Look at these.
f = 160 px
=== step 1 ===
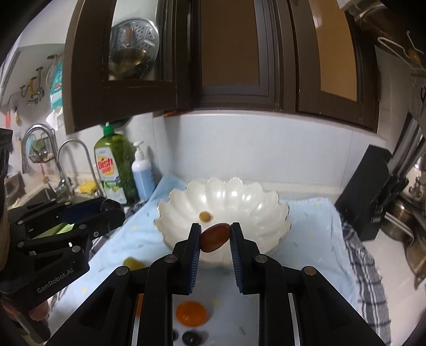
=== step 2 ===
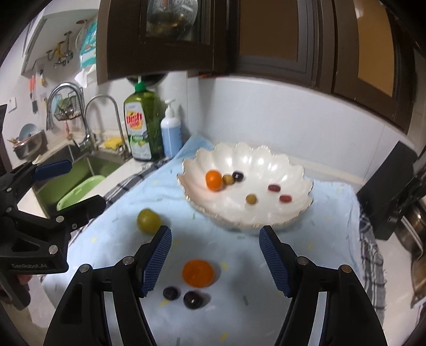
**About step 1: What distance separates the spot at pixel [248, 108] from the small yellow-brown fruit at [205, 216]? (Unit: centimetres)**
34.3

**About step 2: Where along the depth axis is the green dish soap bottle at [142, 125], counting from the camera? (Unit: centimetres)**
40.7

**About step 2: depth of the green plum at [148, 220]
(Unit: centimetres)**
26.0

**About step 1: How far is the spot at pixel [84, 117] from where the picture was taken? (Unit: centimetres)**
17.2

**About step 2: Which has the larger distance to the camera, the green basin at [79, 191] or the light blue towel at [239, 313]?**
green basin

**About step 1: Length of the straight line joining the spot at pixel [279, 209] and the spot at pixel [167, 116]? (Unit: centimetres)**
37.7

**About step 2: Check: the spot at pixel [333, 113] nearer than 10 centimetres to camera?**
no

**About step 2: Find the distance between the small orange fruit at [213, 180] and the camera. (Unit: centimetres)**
35.0

